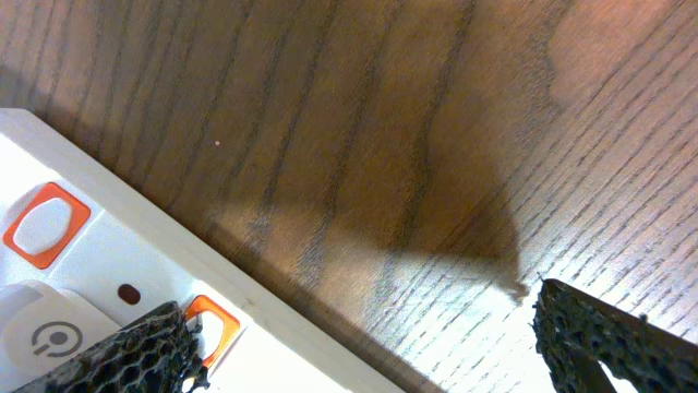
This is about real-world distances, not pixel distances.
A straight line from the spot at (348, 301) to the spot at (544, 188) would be 67 mm long.
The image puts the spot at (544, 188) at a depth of 97 mm.
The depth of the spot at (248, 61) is 101 mm.
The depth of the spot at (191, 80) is 105 mm.
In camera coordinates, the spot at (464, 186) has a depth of 101 mm.
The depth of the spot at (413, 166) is 101 mm.
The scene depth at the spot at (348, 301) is 114 mm.
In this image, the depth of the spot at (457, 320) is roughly 111 mm.
